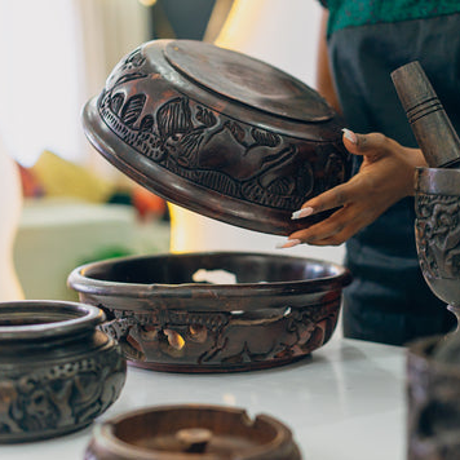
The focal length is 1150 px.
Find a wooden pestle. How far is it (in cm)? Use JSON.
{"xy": [428, 118], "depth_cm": 117.2}
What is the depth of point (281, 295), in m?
1.21
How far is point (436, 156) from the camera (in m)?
1.17
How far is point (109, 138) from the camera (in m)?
1.21
